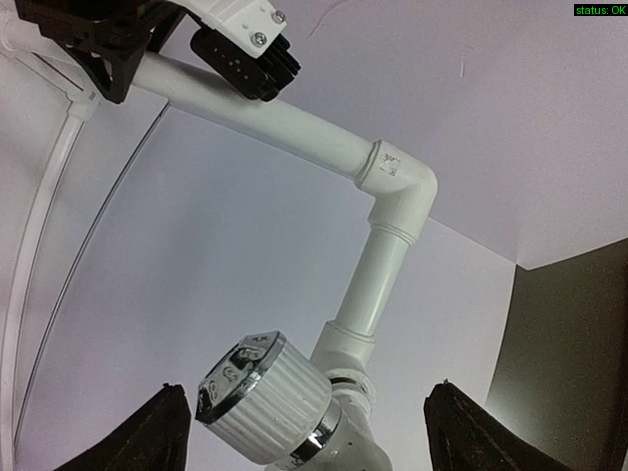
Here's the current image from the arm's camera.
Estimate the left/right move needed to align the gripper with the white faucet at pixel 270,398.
left by 12 mm

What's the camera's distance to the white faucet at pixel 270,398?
82 mm

